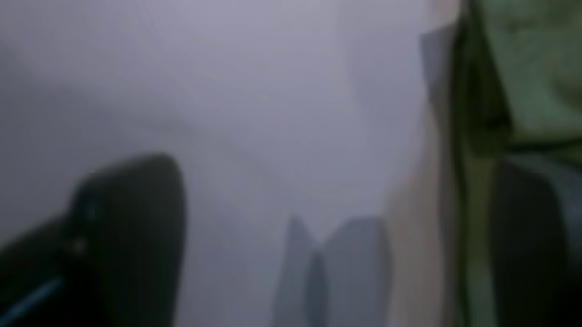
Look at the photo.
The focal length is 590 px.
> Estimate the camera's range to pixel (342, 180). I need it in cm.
Somewhere near 18.4 centimetres.
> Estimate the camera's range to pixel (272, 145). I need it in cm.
Somewhere near 18.7 centimetres.
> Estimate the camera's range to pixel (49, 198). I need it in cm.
Somewhere near 20.0 centimetres.
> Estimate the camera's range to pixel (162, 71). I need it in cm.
Somewhere near 19.1 centimetres.
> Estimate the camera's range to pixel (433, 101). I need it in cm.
Somewhere near 17.8 centimetres.
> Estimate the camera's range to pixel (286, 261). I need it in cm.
Somewhere near 18.8 centimetres.
